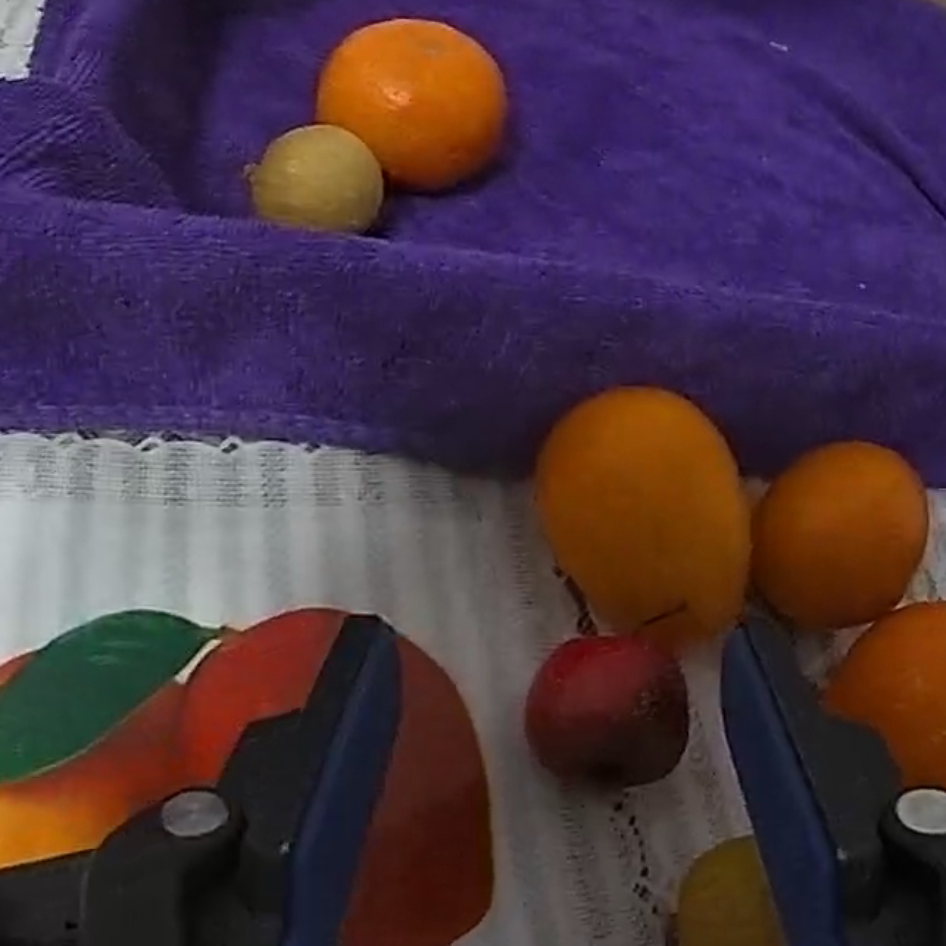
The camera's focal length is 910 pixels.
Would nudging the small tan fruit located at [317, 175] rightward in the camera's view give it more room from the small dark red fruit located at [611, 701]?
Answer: no
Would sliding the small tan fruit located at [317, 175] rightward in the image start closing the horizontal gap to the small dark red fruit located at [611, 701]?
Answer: yes
